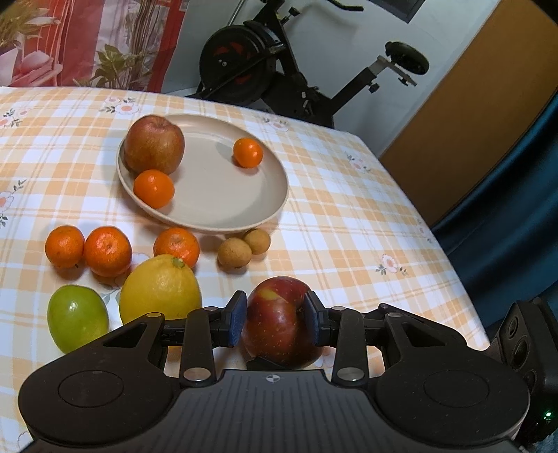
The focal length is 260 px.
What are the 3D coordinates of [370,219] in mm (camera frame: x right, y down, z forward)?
(150, -26, 385)

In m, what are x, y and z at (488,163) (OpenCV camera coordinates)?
(0.698, -0.235, 0.603)

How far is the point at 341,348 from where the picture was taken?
7.3 cm

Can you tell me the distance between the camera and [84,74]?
480mm

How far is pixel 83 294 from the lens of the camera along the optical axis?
12.7cm

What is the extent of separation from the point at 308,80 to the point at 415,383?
1544 millimetres

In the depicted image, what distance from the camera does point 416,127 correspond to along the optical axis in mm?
696

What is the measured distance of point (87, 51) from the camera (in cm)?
42.9

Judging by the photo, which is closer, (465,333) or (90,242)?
(90,242)

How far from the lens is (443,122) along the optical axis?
2.085ft

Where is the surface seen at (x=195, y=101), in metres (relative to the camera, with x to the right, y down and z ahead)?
(-0.136, -0.238, 0.402)

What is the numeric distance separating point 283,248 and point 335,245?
7.5 centimetres

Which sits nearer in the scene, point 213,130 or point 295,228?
point 295,228

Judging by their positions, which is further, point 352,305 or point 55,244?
point 352,305

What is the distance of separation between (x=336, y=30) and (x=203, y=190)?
1.37 meters

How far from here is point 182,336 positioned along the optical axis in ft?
0.30

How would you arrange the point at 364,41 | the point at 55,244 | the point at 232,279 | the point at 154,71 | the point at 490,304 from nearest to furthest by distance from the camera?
the point at 55,244, the point at 232,279, the point at 490,304, the point at 154,71, the point at 364,41

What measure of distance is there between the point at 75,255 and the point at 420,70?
3.884 feet

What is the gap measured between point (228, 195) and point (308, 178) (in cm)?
14.5

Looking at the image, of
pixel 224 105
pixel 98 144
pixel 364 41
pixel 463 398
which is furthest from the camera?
pixel 364 41

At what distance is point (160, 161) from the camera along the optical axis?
0.23 metres

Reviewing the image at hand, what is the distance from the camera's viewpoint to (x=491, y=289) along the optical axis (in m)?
0.47

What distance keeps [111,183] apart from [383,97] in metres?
1.37
